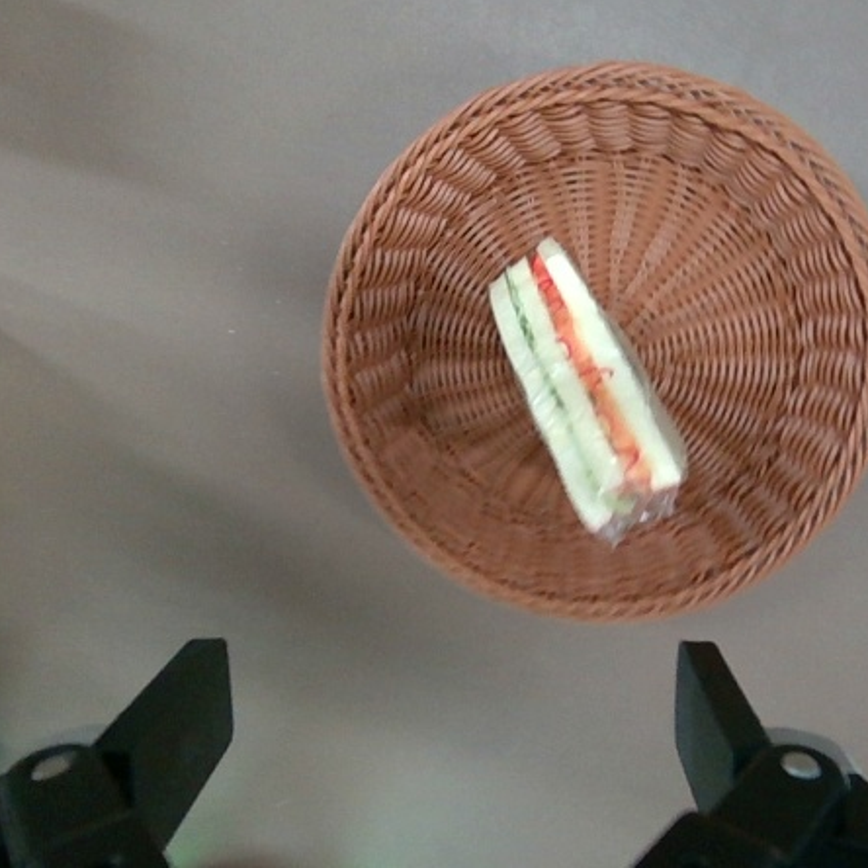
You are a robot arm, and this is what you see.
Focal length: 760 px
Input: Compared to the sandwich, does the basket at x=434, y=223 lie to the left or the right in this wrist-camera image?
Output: left
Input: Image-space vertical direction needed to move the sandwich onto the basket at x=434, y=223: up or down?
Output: up
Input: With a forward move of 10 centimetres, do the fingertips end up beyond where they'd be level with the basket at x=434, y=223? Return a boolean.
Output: false
